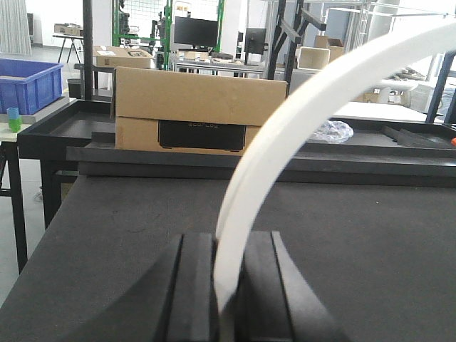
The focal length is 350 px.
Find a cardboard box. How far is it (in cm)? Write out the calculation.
Position in the image: (168, 110)
Endpoints: (195, 152), (201, 75)
Span in pixels = sqrt((201 - 195)^2 + (152 - 75)^2) = 77 px
Real span: about 21.4 cm
Depth = focal length * real span / span in pixels = 350 * 21.4 / 77 = 97.3 cm
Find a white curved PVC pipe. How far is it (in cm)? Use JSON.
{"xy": [369, 63], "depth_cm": 8.1}
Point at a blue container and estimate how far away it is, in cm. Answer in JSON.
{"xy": [29, 92], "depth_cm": 143.3}
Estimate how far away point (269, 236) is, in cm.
10.0
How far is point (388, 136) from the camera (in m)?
1.79
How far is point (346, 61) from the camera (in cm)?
8.2
